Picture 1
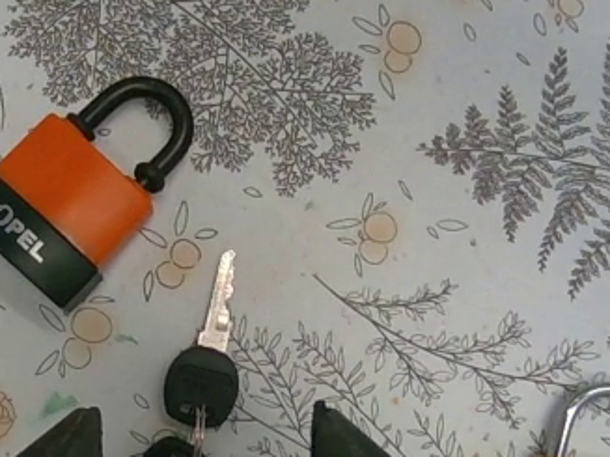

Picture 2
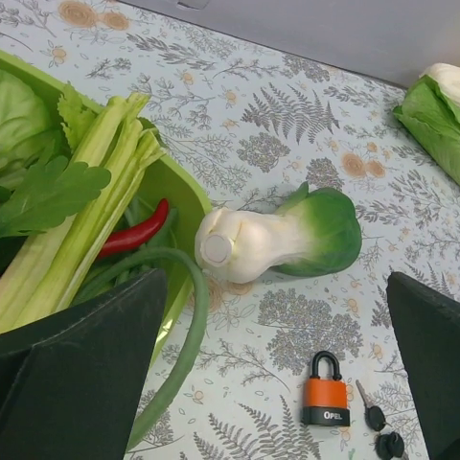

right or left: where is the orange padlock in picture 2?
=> right
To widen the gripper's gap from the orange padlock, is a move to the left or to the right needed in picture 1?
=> right
